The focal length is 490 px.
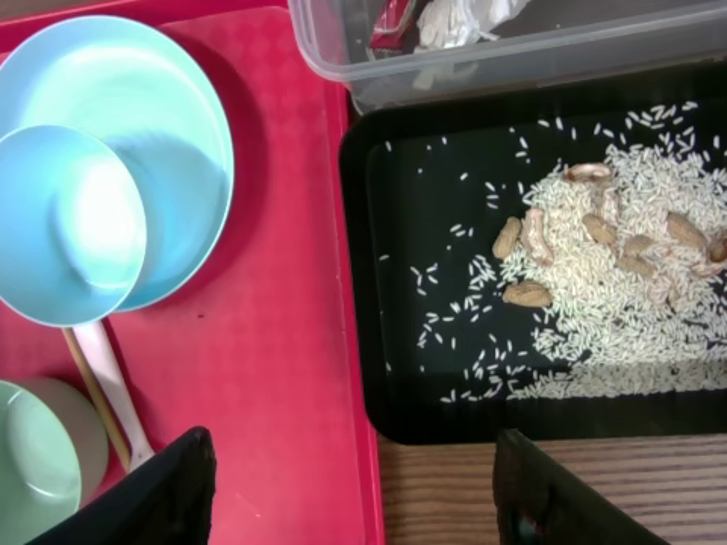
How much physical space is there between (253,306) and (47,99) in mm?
195

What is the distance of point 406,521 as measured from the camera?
325 millimetres

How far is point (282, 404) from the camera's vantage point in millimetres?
326

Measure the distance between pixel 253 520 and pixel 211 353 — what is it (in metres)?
0.120

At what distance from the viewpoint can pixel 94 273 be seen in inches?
12.92

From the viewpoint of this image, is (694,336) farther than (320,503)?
No

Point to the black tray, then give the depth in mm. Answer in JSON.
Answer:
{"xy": [374, 303], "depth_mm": 307}

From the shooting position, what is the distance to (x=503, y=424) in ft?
0.952

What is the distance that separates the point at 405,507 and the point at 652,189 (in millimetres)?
248

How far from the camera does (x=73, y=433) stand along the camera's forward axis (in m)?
0.306

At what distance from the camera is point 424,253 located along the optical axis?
0.304 metres

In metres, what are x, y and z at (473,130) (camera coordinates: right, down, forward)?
(0.065, -0.084, 0.292)

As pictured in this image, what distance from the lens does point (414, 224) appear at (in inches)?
11.93

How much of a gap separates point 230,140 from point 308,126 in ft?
0.158

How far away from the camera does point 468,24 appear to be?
0.250 meters

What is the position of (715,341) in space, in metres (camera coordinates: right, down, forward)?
(0.203, 0.040, 0.286)

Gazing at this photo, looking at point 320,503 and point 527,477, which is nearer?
point 527,477

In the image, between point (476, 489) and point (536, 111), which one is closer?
point (536, 111)
